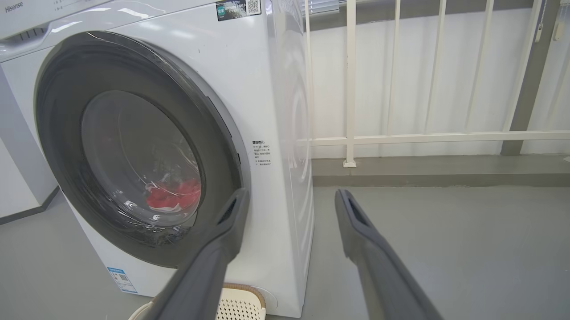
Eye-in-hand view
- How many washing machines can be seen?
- There is one washing machine.
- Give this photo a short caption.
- Gripper beside a front-loading washer
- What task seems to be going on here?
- Doing laundry
- What is the distance between the camera and the white railing @ 401,138?
- 1060 mm
- Please tell me the depth of pixel 488,83 as seen from the camera.
- 966 mm
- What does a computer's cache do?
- It keeps frequently used data close at hand so it can be reached faster.
